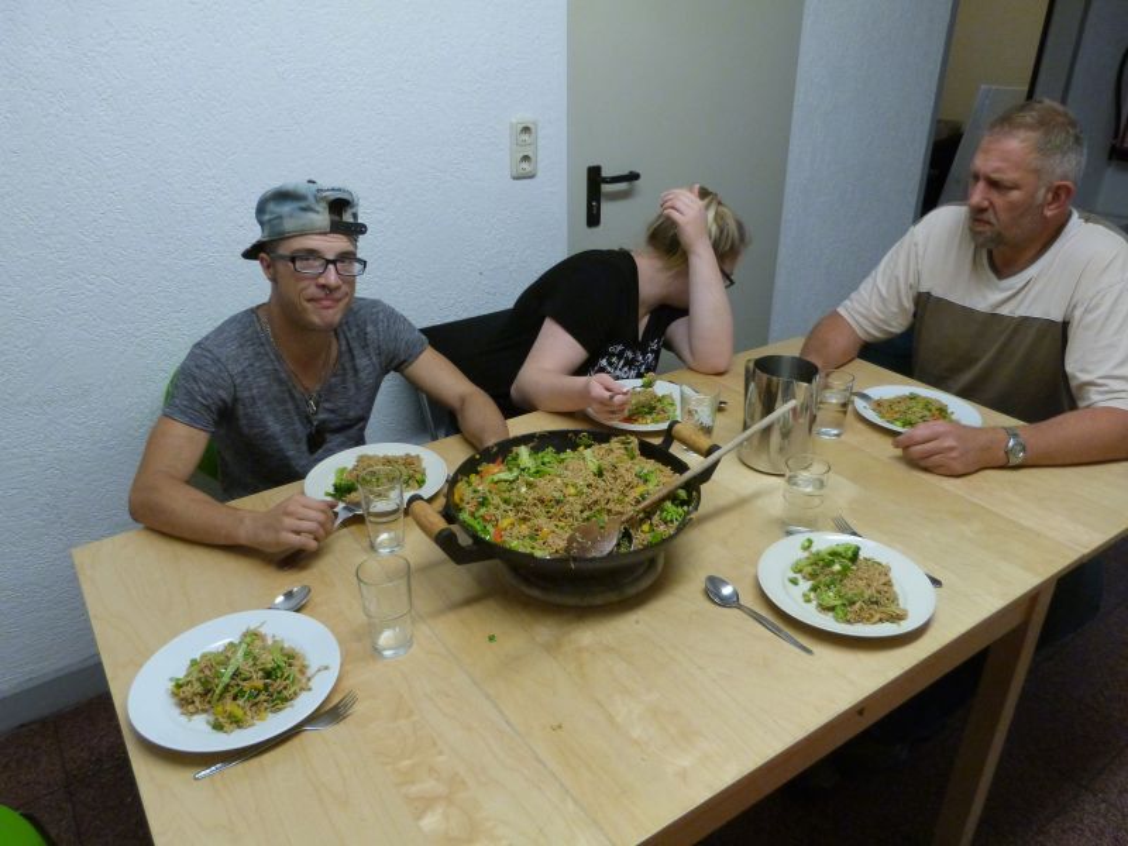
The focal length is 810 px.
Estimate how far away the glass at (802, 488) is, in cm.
132.1
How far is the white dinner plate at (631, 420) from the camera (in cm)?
170.2
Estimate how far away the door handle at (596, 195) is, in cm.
231.1
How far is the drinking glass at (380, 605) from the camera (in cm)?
104.1
